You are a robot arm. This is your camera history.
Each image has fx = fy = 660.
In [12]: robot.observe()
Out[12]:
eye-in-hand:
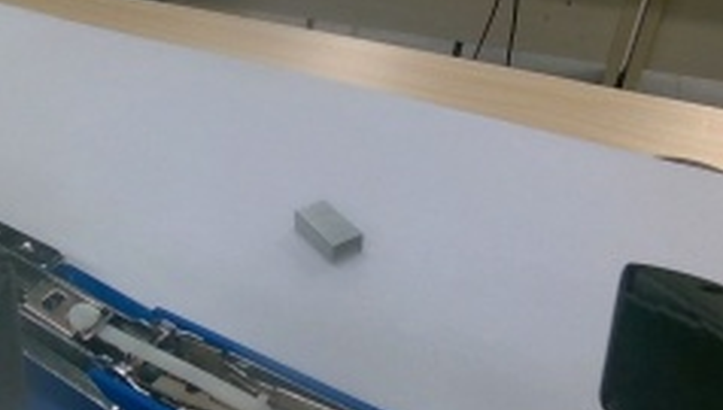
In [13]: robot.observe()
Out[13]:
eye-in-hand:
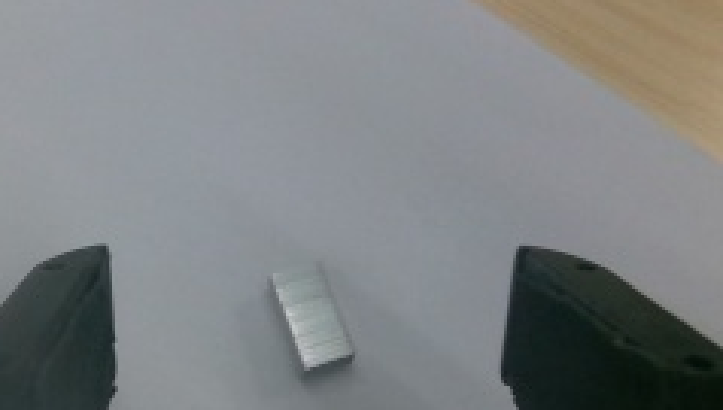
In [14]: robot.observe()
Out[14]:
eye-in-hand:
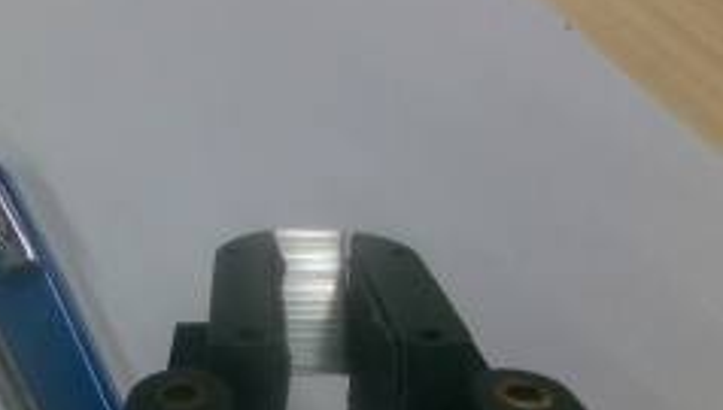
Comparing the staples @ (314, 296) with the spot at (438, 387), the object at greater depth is the staples @ (314, 296).
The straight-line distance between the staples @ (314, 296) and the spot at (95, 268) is 87mm.
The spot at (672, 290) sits 182mm from the camera.
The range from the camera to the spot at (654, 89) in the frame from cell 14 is 246mm.
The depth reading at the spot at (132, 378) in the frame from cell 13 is 142mm.
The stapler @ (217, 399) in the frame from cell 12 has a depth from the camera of 136mm.
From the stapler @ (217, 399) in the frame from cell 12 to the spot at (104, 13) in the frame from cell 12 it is 404mm.
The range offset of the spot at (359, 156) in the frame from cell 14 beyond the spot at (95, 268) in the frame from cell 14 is 28mm.
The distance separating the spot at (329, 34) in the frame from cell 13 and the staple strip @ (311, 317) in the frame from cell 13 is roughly 91mm.
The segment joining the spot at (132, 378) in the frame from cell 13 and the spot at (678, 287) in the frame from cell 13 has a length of 131mm.
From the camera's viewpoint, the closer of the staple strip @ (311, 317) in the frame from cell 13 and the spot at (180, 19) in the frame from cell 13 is the staple strip @ (311, 317) in the frame from cell 13.
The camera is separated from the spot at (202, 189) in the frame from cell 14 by 178mm.
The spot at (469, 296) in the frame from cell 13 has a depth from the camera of 163mm.
